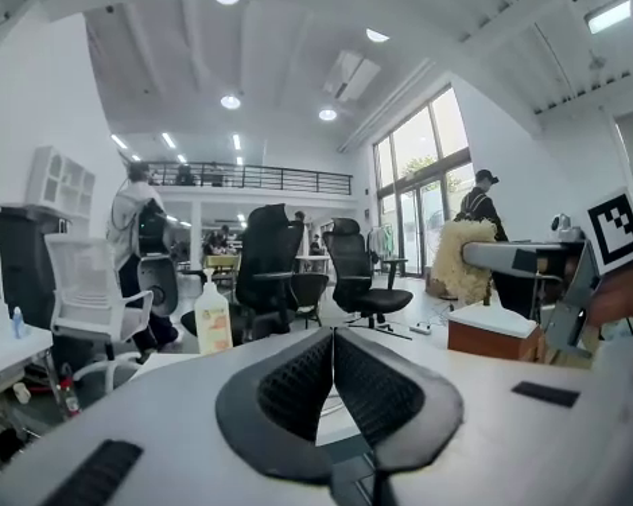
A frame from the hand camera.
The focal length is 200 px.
Query: What's the distance to the soap bottle at (213, 316) from the camera position? Answer in centimeters. Number only.
Result: 56
